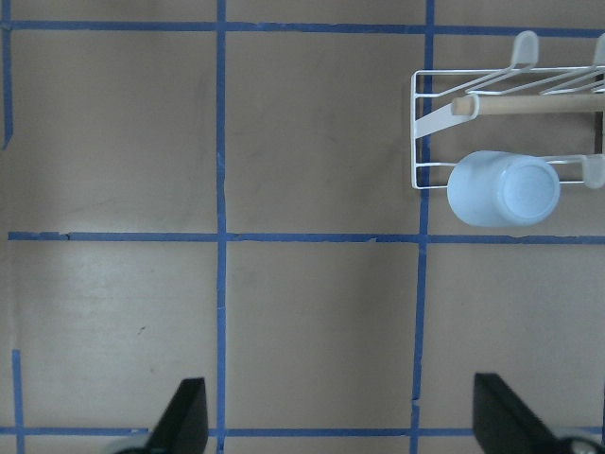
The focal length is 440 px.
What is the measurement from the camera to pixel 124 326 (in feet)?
1.731

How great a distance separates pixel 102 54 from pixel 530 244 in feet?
1.800

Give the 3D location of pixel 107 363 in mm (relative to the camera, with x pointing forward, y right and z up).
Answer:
(531, -238, -165)

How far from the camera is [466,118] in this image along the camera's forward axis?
1.181 feet

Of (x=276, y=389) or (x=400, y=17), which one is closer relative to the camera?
(x=400, y=17)

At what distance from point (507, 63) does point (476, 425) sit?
0.481 metres

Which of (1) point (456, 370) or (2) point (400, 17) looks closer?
(2) point (400, 17)

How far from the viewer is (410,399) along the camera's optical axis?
1.771 ft

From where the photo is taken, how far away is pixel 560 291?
0.532 meters

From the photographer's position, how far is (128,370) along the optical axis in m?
0.532

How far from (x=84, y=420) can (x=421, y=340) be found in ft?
1.385

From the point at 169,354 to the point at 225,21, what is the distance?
396mm

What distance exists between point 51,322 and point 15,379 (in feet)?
0.281

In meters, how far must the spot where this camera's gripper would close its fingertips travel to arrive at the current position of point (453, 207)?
0.321

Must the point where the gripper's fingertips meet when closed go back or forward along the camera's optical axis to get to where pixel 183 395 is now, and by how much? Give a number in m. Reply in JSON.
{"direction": "back", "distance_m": 0.029}

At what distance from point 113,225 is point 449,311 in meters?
0.413

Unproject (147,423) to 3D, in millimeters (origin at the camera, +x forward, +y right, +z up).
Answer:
(537, -191, -240)

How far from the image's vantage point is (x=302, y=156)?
1.688 ft

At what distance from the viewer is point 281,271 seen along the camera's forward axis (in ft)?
1.723

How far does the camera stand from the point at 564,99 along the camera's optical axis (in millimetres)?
340

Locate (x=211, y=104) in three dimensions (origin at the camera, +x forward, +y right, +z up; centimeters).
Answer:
(50.8, -10.8, 14.2)

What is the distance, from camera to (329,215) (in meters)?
0.521

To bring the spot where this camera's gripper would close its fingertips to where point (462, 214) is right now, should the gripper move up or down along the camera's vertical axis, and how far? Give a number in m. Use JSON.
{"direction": "up", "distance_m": 0.070}

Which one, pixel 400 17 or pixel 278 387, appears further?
pixel 278 387

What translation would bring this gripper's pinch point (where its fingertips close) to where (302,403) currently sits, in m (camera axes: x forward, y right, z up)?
(0.378, -0.014, -0.158)
